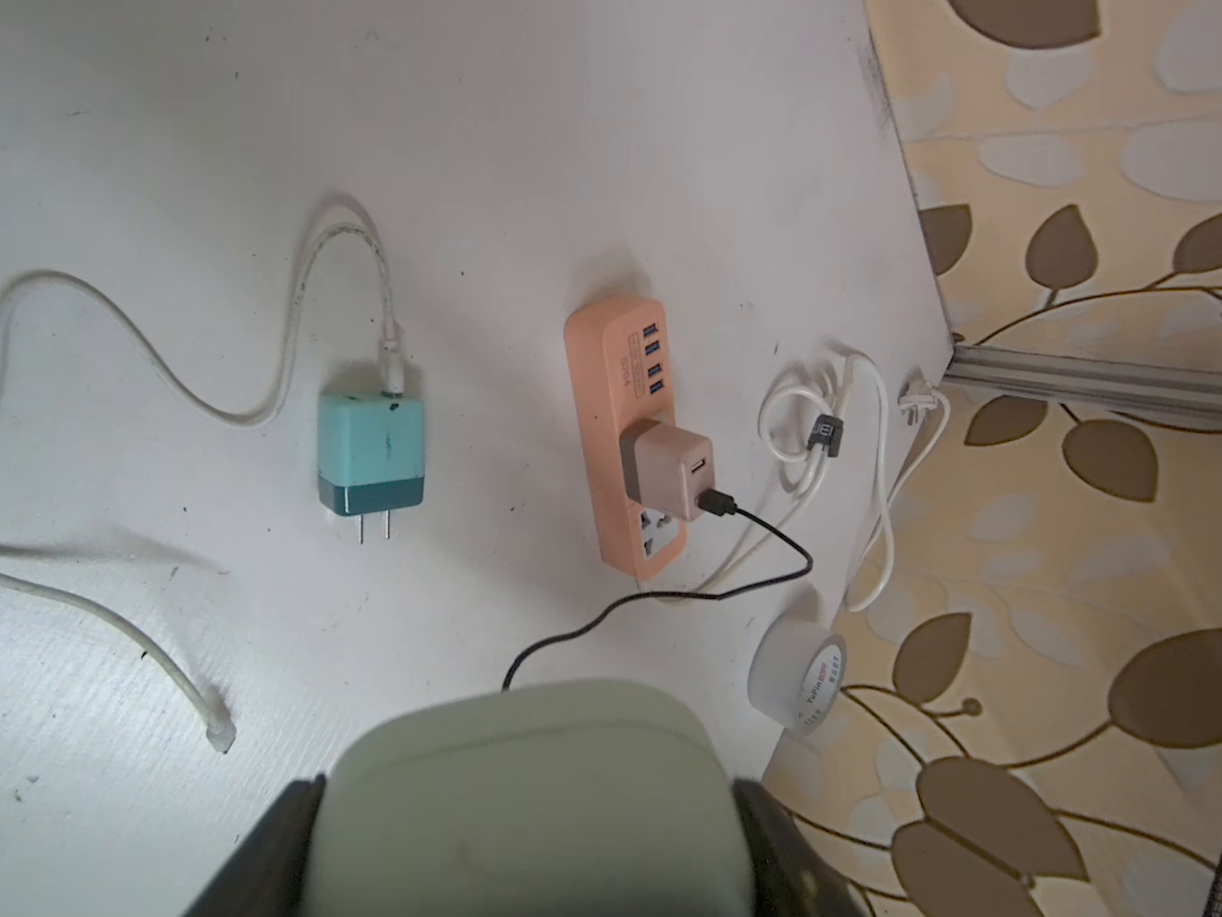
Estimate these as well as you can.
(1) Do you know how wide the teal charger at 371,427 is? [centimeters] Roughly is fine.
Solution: 4
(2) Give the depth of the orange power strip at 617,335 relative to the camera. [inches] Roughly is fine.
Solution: 13
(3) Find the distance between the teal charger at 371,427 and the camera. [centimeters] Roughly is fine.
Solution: 25
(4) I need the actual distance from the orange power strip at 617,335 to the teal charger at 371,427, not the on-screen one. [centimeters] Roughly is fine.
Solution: 14
